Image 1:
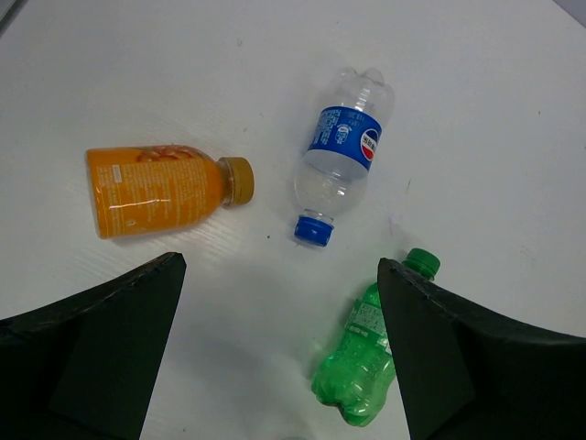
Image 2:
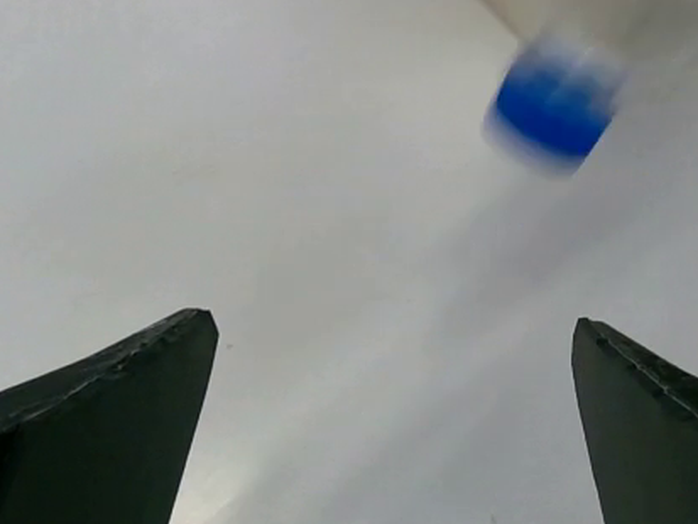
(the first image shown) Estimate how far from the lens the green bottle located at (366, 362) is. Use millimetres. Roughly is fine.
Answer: 291 mm
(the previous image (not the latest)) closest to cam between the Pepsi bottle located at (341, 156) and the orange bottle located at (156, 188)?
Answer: the orange bottle
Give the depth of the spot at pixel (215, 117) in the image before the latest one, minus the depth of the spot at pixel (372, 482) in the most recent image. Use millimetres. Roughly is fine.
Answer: -49 mm
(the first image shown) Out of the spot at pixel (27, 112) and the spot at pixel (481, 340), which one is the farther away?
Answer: the spot at pixel (27, 112)
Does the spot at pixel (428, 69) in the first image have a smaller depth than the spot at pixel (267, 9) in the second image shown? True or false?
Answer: true
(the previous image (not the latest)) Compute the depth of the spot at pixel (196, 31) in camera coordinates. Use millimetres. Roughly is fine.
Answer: 318 mm
